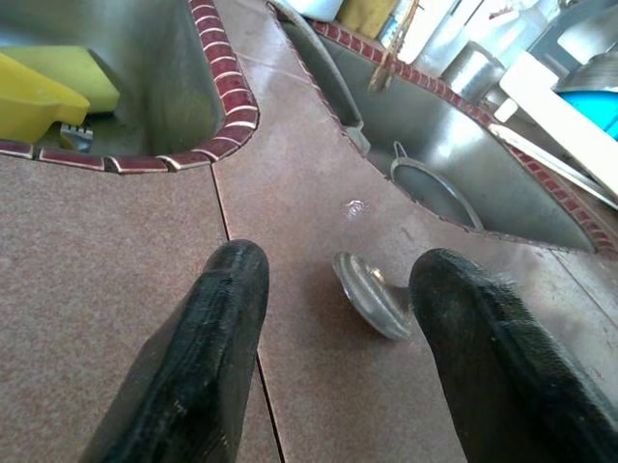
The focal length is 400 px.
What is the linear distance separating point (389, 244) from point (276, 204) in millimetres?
61

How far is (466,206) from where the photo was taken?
0.576m

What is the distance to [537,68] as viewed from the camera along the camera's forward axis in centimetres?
62.5

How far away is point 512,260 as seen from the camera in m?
0.255

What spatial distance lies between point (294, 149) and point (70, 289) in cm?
13.3

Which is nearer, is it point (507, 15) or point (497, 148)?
point (507, 15)

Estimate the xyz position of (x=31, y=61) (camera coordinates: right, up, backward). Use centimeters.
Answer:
(-24.1, 14.4, -33.1)

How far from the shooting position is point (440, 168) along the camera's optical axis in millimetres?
646

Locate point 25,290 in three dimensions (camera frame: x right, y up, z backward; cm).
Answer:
(-6.7, -1.4, -8.9)

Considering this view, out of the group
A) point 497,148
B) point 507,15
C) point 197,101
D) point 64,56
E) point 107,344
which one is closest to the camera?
point 107,344

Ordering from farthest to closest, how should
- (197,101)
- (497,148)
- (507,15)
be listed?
(497,148) > (507,15) > (197,101)

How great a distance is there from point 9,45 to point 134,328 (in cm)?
38.8

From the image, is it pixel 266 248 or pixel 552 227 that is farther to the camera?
pixel 552 227

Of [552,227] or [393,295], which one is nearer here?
[393,295]

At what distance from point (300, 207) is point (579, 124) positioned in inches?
20.34

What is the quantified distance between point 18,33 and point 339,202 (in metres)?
0.364

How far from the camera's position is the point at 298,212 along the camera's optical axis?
16.7 centimetres

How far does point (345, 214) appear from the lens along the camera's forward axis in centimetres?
18.6

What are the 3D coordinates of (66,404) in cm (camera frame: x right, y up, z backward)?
(-5.1, -3.6, -7.9)

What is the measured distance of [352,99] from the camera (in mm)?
538

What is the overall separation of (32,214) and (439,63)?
600 millimetres

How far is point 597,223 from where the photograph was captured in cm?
50.1

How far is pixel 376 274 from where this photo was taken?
0.499ft
